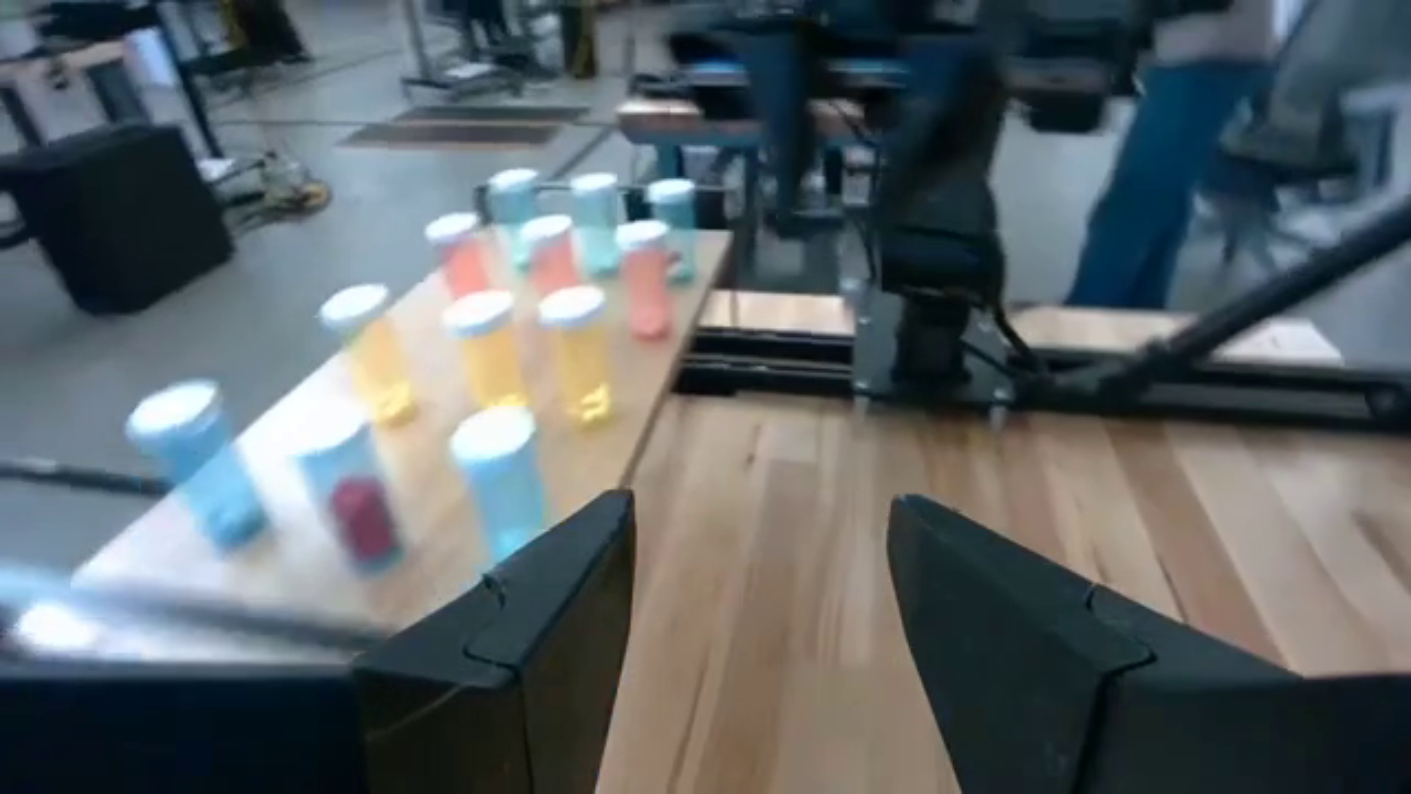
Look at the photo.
Would you say the yellow bottle at (x=569, y=309) is wider than 4 centimetres?
Answer:
No.
Say which is more distant from the camera: the small bottle at (x=179, y=426) or the yellow bottle at (x=569, y=309).
Answer:
The yellow bottle is the farther one.
I'm curious how long the yellow bottle at (x=569, y=309) is.
Answer:
That's around 6.2 centimetres.
Tell me the distance between the yellow bottle at (x=569, y=309) and the small bottle at (x=179, y=426).
Answer:
The distance is about 14.7 centimetres.
